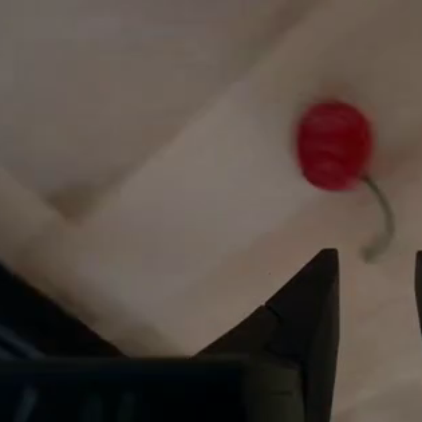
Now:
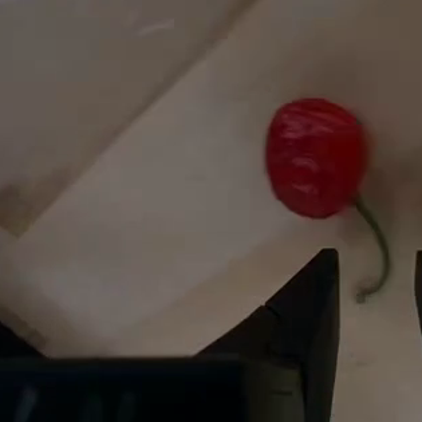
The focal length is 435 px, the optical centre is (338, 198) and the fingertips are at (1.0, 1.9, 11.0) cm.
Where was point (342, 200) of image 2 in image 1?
[353, 176]
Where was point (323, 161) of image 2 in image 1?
[340, 148]
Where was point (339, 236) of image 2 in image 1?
[351, 204]
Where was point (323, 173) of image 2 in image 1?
[339, 157]
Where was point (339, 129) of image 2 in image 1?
[351, 124]
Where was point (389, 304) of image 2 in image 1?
[392, 267]
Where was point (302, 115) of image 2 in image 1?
[324, 115]
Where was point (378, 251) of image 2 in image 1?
[382, 215]
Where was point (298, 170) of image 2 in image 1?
[321, 156]
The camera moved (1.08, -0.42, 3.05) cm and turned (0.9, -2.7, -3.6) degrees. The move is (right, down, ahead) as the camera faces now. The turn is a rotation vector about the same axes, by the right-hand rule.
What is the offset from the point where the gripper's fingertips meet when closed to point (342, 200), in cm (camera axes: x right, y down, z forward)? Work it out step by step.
Match in image 1: (353, 176)
Lens distortion: small
Corrected for the turn = (353, 176) rotated by (-0.9, 2.7, 3.6) degrees = (375, 184)
Shift in x = 375 - 342 = 33 px
Pixels from centre = 375 - 338 = 37 px
Depth = (focal length * move right - pixels from centre * move ahead) / shift = (435 * 1.08 - 37 * 3.05) / 33 = (469.8 - 112.85) / 33 = 356.95 / 33 = 10.8 cm
Right of the camera = (x - centre x) * depth / focal length = (342 - 338) * 10.8 / 435 = 0.1 cm
Down from the camera = (y - centre y) * depth / focal length = (200 - 198) * 10.8 / 435 = 0.0 cm
From the fingertips = (right, down, depth) - fingertips = (0.1, 0.0, 10.8) - (1.0, 1.9, 11.0) = (-0.9, -1.9, -0.2) cm
Between the fingers? no
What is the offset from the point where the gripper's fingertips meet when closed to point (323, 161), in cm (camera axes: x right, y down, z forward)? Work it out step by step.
Match in image 1: (340, 148)
Lens distortion: small
Corrected for the turn = (340, 148) rotated by (-0.9, 2.7, 3.6) degrees = (363, 156)
Shift in x = 363 - 323 = 40 px
Pixels from centre = 363 - 338 = 25 px
Depth = (focal length * move right - pixels from centre * move ahead) / shift = (435 * 1.08 - 25 * 3.05) / 40 = (469.8 - 76.25) / 40 = 393.55 / 40 = 9.8 cm
Right of the camera = (x - centre x) * depth / focal length = (323 - 338) * 9.8 / 435 = -0.3 cm
Down from the camera = (y - centre y) * depth / focal length = (161 - 198) * 9.8 / 435 = -0.8 cm
From the fingertips = (right, down, depth) - fingertips = (-0.3, -0.8, 9.8) - (1.0, 1.9, 11.0) = (-1.3, -2.7, -1.2) cm
Between the fingers? no
